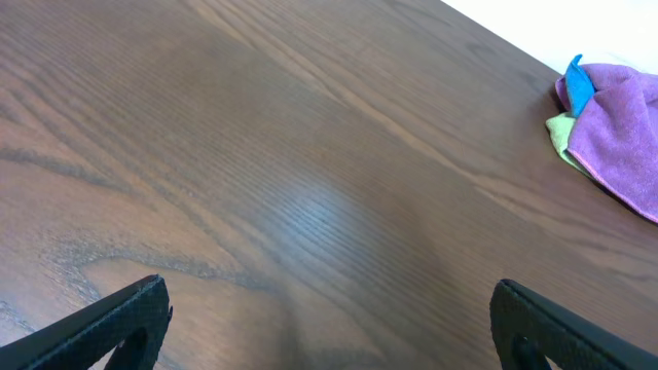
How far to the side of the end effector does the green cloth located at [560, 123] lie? right 279 mm
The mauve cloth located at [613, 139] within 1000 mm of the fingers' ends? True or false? true
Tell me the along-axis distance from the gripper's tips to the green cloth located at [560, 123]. 320 mm
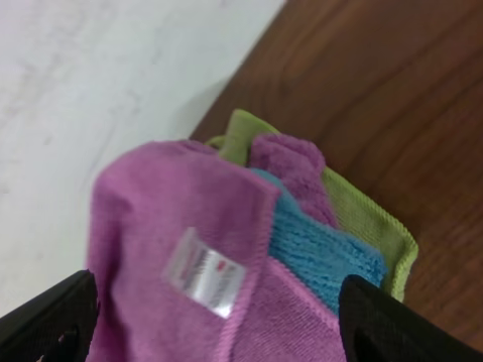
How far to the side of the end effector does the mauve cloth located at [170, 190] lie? left 22 mm
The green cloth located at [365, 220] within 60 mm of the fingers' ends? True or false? false
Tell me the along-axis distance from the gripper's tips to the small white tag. 36 mm
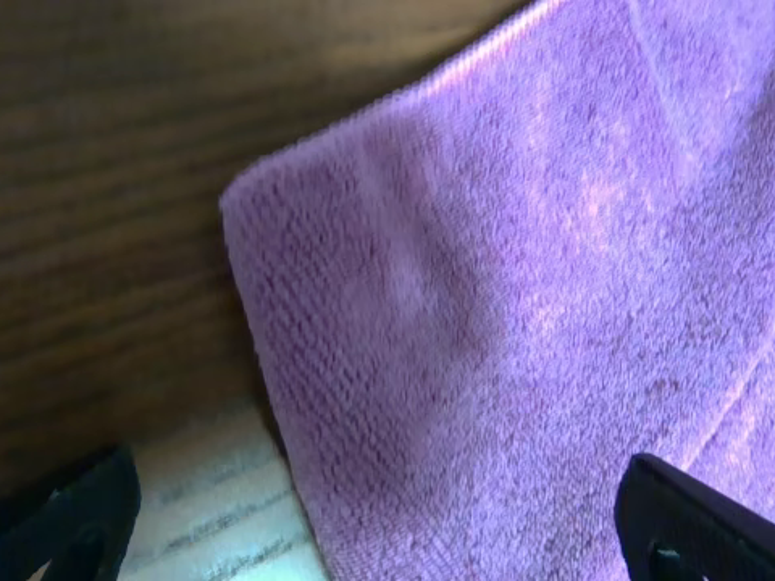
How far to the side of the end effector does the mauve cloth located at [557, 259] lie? right 49 mm
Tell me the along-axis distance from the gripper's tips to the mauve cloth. 56 mm
